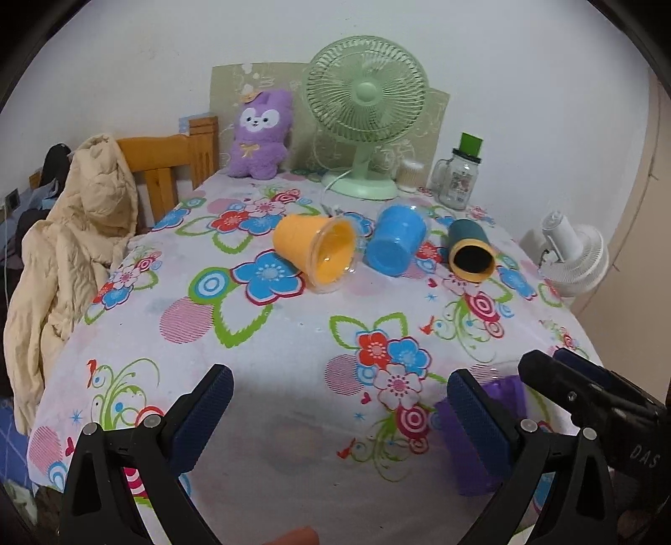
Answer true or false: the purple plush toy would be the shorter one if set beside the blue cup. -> false
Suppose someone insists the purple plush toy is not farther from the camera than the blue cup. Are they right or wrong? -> wrong
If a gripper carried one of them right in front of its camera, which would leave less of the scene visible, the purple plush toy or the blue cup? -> the purple plush toy
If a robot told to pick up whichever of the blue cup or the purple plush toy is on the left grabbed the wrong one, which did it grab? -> the blue cup
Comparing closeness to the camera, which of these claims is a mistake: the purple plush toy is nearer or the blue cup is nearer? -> the purple plush toy is nearer
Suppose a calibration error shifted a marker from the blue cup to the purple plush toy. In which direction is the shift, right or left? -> left
